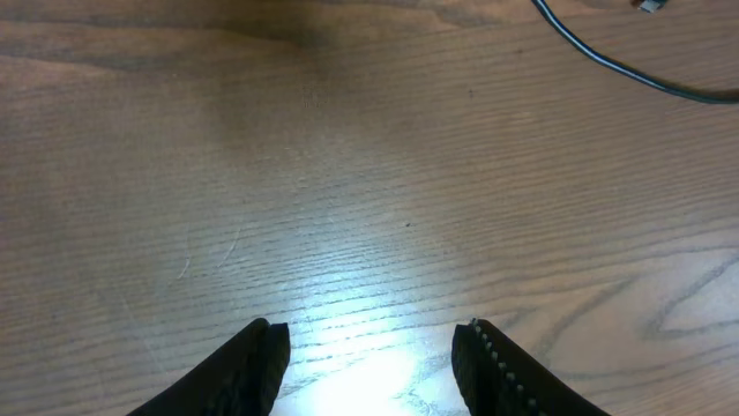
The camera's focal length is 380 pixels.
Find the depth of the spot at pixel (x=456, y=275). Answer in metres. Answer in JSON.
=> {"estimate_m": 0.235}
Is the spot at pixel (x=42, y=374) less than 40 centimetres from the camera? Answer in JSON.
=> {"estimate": true}
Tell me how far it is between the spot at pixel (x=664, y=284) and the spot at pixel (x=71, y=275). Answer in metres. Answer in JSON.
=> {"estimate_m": 0.378}
